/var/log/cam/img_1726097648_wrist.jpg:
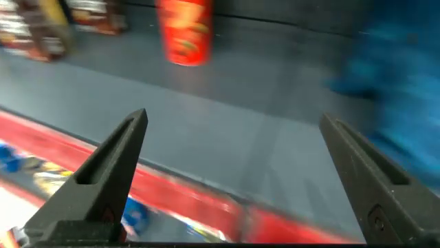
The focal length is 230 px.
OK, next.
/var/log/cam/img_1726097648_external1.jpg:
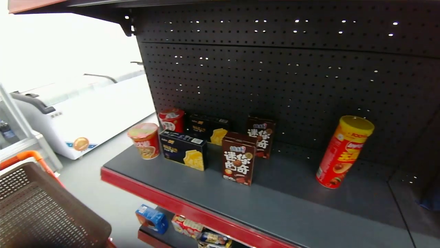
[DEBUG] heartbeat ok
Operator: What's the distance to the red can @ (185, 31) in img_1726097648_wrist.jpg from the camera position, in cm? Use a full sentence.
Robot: Seen from the camera, the red can @ (185, 31) in img_1726097648_wrist.jpg lies at a depth of 35.6cm.
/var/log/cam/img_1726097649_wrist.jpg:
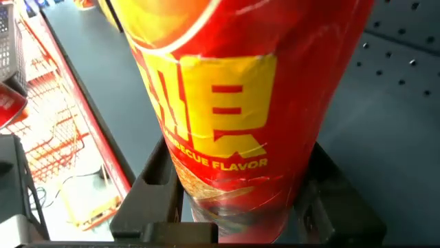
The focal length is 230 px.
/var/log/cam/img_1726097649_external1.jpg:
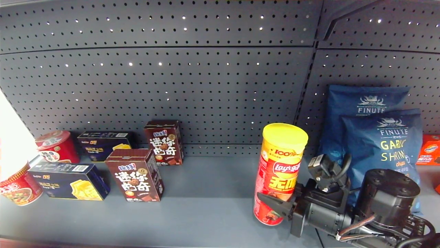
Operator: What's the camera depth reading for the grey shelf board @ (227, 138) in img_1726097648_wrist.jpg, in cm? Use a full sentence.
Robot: Measured from the camera, the grey shelf board @ (227, 138) in img_1726097648_wrist.jpg is 28.0cm away.
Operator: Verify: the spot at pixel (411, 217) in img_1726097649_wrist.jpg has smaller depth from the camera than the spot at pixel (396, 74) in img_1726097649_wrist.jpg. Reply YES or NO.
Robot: YES
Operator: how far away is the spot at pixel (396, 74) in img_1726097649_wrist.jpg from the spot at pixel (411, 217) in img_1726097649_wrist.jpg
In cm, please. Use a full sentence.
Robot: The segment joining the spot at pixel (411, 217) in img_1726097649_wrist.jpg and the spot at pixel (396, 74) in img_1726097649_wrist.jpg has a length of 15.5cm.
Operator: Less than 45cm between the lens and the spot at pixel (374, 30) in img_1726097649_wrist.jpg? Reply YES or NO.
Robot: YES
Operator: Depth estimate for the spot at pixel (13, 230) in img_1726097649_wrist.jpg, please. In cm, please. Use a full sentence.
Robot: The z-distance from the camera to the spot at pixel (13, 230) in img_1726097649_wrist.jpg is 30.1cm.
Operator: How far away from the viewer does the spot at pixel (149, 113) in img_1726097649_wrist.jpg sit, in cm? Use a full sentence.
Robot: The scene depth at the spot at pixel (149, 113) in img_1726097649_wrist.jpg is 32.3cm.
